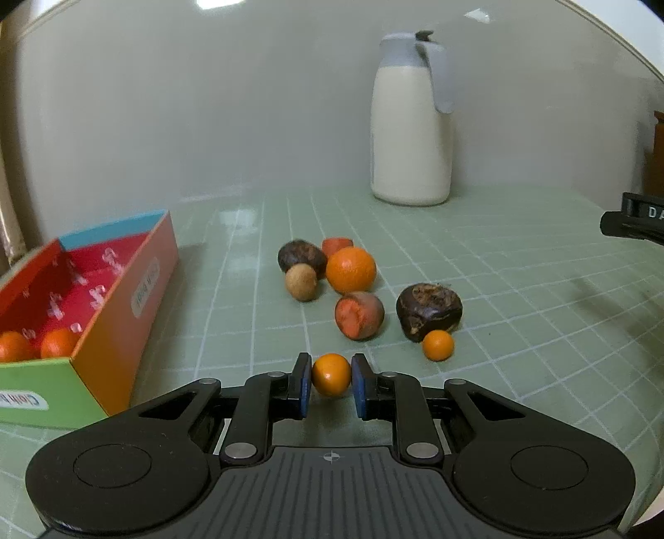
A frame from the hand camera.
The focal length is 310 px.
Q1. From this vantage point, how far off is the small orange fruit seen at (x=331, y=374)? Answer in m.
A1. 0.143 meters

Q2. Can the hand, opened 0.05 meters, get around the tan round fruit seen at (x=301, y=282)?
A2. Yes

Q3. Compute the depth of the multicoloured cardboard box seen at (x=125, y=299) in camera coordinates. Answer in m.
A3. 0.172 meters

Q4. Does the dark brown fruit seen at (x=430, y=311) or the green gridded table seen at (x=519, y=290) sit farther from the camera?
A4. The green gridded table

